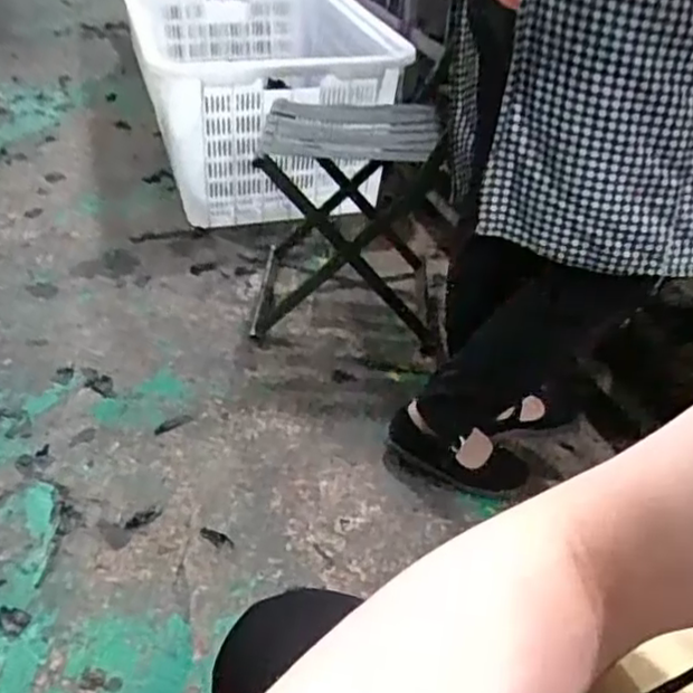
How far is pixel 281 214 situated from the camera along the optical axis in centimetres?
187.0

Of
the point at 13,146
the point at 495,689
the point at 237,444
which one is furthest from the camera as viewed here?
the point at 13,146

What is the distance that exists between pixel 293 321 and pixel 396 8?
3.881 ft

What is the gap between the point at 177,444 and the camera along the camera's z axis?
1.184m

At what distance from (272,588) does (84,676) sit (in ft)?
0.792

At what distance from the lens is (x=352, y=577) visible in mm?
989

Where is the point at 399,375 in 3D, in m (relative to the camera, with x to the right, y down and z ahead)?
(0.096, 0.052, 1.340)

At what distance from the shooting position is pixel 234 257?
1.693 m

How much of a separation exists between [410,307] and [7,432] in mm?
789

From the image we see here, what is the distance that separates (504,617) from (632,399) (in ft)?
3.302

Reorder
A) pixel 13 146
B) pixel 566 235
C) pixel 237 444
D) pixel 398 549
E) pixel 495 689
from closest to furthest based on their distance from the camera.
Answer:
pixel 495 689
pixel 566 235
pixel 398 549
pixel 237 444
pixel 13 146

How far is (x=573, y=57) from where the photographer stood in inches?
28.43

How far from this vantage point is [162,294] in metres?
1.588

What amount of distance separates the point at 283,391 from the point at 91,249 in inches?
29.77

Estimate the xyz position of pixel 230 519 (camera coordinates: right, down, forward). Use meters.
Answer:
(-0.166, 0.247, 1.063)

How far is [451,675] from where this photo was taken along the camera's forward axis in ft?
0.978

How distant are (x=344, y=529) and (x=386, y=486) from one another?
105mm

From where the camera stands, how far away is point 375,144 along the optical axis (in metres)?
1.364

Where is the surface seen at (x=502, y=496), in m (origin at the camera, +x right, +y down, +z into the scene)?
(0.238, 0.229, 1.133)

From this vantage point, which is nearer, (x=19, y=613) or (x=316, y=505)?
(x=19, y=613)

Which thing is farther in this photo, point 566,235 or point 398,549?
point 398,549

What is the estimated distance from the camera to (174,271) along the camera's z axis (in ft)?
5.468
